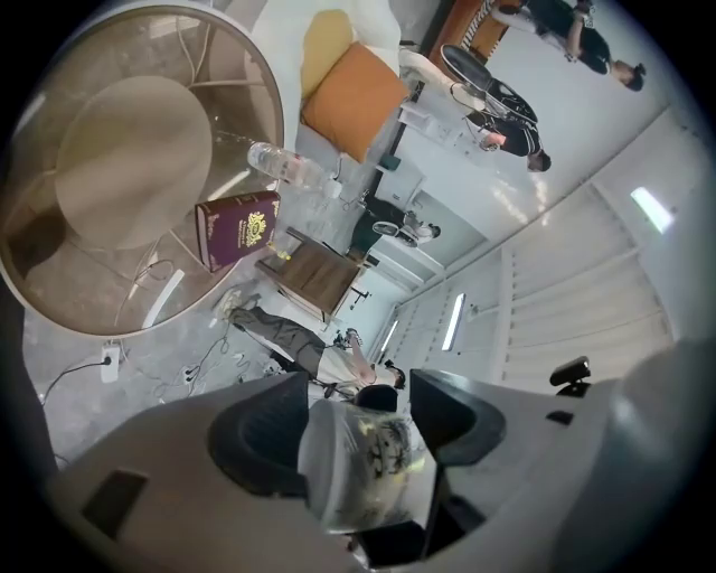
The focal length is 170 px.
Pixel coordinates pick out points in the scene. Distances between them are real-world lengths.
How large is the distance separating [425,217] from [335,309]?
10.474 ft

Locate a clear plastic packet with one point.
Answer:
[360,462]

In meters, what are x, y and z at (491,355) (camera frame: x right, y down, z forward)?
(1.750, 0.893, 1.821)

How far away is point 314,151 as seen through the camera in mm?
634

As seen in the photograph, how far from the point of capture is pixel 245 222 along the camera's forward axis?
34.9 cm

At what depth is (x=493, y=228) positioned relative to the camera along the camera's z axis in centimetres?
265.3

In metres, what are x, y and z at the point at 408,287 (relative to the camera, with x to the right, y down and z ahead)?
(1.734, -0.041, 5.828)

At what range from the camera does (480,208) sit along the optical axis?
2.510 m

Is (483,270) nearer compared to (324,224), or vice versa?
(324,224)

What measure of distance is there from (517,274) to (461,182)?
71.11 inches

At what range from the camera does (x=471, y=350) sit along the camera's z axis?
2381 millimetres

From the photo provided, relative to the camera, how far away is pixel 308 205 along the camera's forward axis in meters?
1.466

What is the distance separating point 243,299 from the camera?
1.316 m

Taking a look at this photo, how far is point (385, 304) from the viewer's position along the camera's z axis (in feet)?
19.309

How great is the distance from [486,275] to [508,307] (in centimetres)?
109.3

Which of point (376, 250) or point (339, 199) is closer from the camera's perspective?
point (339, 199)

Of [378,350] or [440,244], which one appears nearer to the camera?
[440,244]

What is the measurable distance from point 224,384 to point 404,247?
459.9cm
